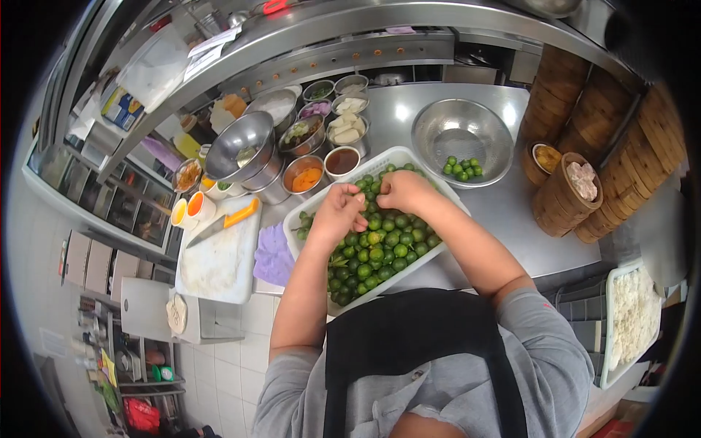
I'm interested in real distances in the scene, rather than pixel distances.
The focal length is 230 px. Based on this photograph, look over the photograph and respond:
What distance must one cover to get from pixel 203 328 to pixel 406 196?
2028 mm

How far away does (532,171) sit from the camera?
1.547 ft

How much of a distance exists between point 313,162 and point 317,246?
35.3cm

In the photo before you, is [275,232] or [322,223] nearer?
[322,223]

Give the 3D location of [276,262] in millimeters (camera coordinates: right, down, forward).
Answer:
(-206, 95, 584)

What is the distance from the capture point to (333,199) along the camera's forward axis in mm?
365

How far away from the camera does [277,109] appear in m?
0.636

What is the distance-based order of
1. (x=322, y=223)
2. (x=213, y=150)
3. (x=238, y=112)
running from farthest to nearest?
1. (x=238, y=112)
2. (x=213, y=150)
3. (x=322, y=223)

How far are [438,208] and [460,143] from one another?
32.2 cm

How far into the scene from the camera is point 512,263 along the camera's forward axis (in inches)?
11.71

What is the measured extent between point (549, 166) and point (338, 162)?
0.640 m

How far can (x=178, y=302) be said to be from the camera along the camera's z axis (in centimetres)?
108.7

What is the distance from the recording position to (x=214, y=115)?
581mm

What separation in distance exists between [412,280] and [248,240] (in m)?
0.463

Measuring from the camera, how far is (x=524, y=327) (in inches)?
7.09

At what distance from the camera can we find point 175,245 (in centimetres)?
124.8

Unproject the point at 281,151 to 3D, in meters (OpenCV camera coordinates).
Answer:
(-0.199, -0.210, 0.581)

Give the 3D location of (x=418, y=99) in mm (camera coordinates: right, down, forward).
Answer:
(514, -1005, 1504)

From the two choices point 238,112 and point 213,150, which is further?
point 238,112

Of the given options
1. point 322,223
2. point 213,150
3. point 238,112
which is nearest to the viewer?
point 322,223

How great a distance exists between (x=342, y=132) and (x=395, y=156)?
0.173 metres

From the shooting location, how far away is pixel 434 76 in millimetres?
1639
